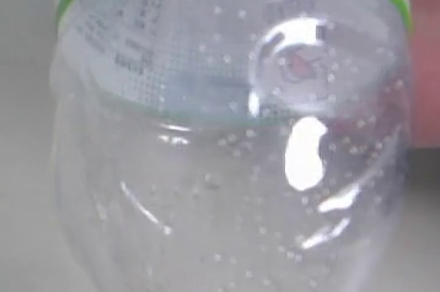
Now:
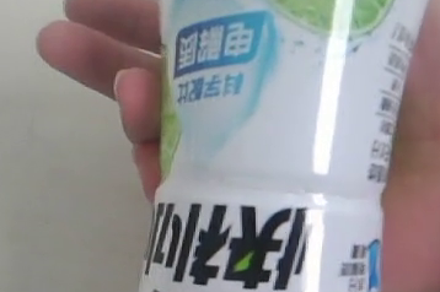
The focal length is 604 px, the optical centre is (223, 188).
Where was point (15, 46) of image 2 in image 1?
out of view
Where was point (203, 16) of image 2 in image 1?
out of view
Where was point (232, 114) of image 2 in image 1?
out of view
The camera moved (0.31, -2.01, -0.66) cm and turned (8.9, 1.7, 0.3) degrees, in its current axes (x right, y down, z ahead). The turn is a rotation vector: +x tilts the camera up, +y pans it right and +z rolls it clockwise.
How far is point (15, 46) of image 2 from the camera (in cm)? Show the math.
Match in image 1: out of view, so can't triangulate
Depth by eye ≈ 29.7 cm
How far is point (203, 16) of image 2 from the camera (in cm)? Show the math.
Match in image 1: out of view, so can't triangulate
Depth by eye ≈ 11.9 cm
